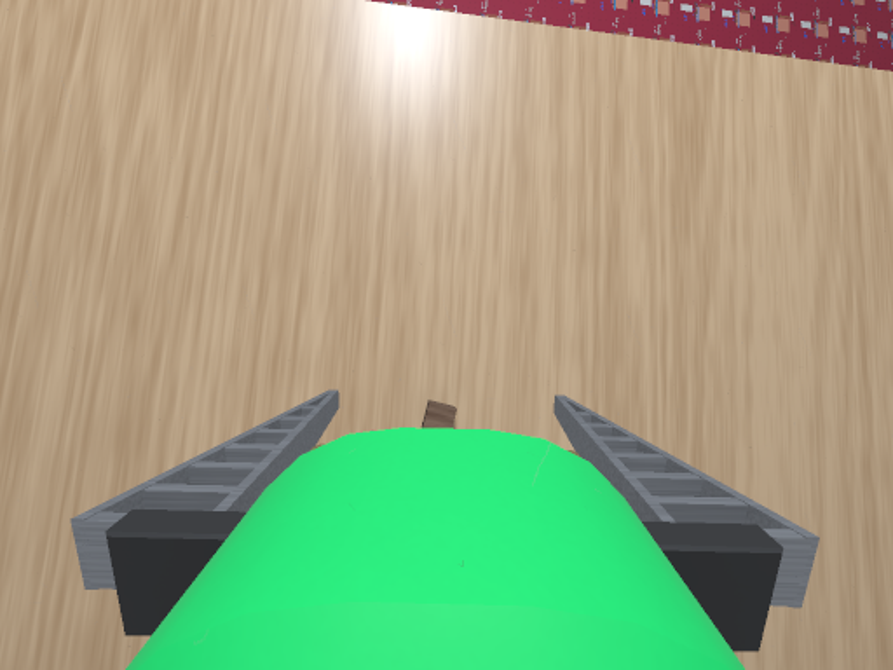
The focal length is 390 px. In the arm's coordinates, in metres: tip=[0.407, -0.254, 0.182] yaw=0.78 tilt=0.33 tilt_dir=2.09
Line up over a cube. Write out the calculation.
Cube: at (438, 416)
Where the gripper would land: (427, 386)
Gap right in the image ≈ 0.008 m
Gap up in the image ≈ -0.020 m
Image right, in the arm's axes = (cos(yaw), sin(yaw)) = (cos(0.78), sin(0.78)) = (0.711, 0.703)
Image up, in the arm's axes = (-sin(yaw), cos(yaw)) = (-0.703, 0.711)
Move = gap right · image right + gap up · image up = 0.008 · (0.711, 0.703) + (-0.020) · (-0.703, 0.711) = (0.020, -0.009) m
New position = tip + move = (0.407, -0.254) + (0.020, -0.009) = (0.427, -0.263) m
Length of the move = √(0.020² + (-0.009)²) = 0.022 m
Lined up to begin with (within 0.02 m)? 0.022 ≥ 0.02, so no
